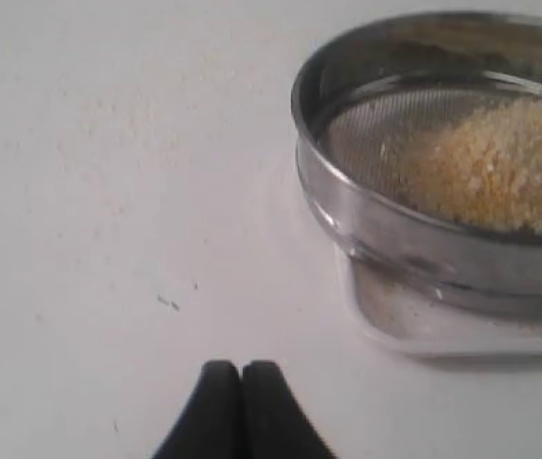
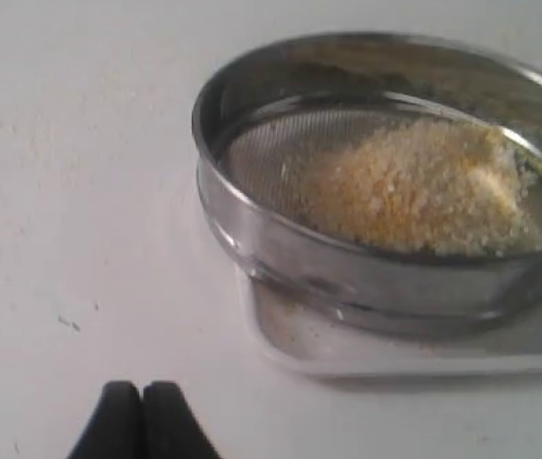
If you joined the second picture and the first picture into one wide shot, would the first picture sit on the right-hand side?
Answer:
No
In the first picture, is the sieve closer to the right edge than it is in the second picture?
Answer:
Yes
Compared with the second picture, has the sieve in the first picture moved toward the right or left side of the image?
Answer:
Right
